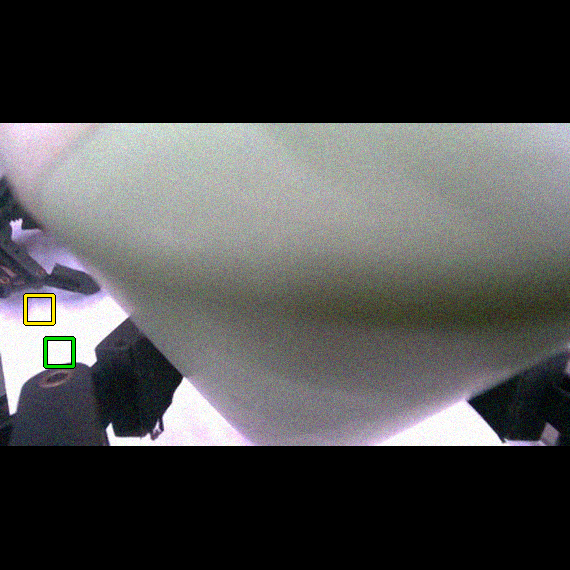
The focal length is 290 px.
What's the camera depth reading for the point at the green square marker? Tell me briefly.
Estimated at 0.249 metres.
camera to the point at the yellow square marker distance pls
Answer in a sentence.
The depth is 0.274 metres.
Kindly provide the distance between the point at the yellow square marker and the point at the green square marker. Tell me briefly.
Close to 0.057 metres.
